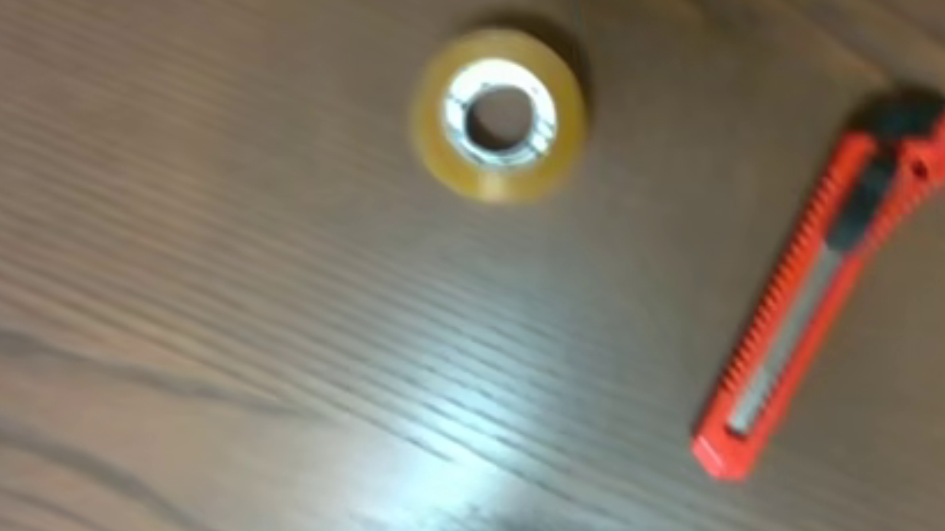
The estimated width of the tape roll is 0.057 m.
The distance between the lens and the tape roll is 0.239 m.
